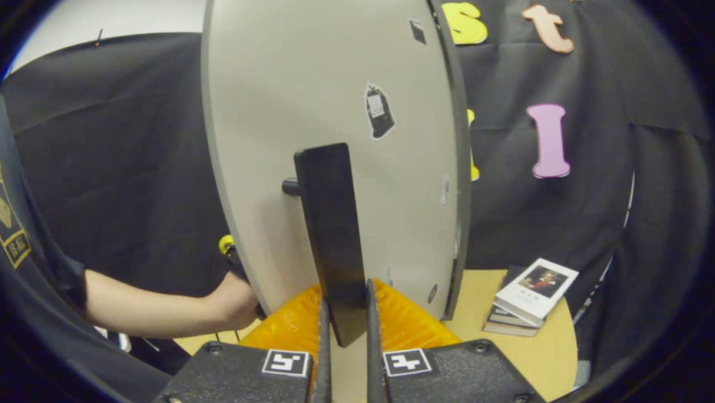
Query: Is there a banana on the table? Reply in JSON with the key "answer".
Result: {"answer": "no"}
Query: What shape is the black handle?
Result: A long, flat bar
Query: From this vantage point, how far off is the door handle at <332, 238>, in cm?
Result: 11.5 centimetres
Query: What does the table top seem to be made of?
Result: Light wood
Query: How far is the door handle at <332, 238> from the spot at <342, 273>, in cm?
Result: 2.4 centimetres
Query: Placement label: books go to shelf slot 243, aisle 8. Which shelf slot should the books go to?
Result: Slot 243
Query: What's the 3D distance the spot at <527, 61> to the spot at <458, 86>, in cm?
Result: 69.3 centimetres
